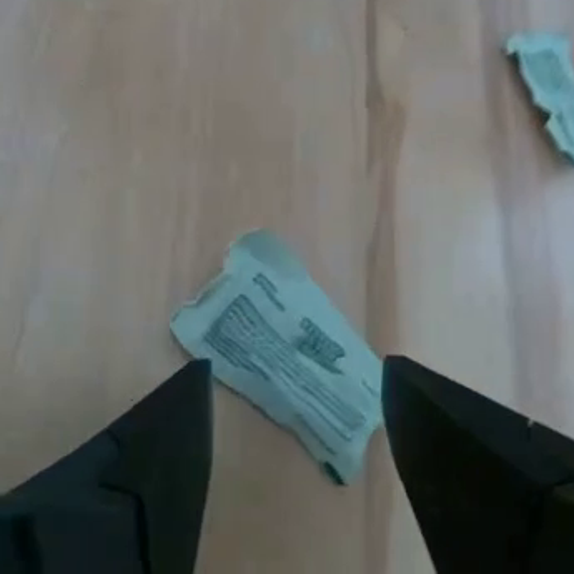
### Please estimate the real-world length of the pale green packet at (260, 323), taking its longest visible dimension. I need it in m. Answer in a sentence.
I make the pale green packet at (260, 323) about 0.053 metres.

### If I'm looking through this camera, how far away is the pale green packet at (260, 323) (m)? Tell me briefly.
Around 0.125 metres.

